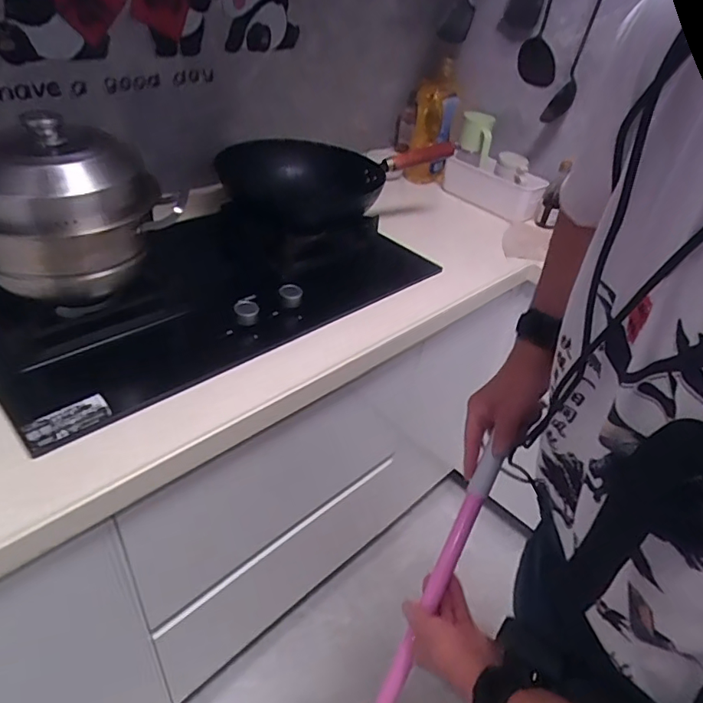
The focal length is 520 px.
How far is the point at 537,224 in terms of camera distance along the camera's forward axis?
1291mm

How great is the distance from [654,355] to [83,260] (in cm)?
64.1

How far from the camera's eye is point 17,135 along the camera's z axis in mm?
626

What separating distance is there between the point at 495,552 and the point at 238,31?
1.43m

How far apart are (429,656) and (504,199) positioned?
3.426 feet

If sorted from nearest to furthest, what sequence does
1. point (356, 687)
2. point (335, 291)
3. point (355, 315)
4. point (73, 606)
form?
point (73, 606) < point (355, 315) < point (335, 291) < point (356, 687)

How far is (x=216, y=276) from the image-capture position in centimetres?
87.2

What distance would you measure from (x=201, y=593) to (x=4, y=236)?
0.64 metres

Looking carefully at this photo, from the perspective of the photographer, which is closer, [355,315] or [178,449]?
[178,449]

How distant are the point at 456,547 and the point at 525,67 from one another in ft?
3.30

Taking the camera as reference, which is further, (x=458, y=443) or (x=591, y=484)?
(x=458, y=443)

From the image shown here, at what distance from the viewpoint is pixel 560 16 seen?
1.09 m

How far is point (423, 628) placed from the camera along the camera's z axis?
0.59 m

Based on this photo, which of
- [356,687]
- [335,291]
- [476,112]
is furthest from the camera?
[476,112]

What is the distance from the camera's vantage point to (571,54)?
3.778 feet

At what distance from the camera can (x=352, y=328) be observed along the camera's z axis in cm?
86.0

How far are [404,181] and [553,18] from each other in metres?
0.46

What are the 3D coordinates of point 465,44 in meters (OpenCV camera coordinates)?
(0.277, -0.743, 1.253)

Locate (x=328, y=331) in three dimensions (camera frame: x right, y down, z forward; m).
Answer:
(-0.037, -0.033, 0.843)

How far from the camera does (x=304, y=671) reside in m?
1.19

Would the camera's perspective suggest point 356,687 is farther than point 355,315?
Yes

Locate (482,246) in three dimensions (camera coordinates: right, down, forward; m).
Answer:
(0.306, -0.244, 1.206)

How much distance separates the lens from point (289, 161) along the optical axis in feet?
3.43
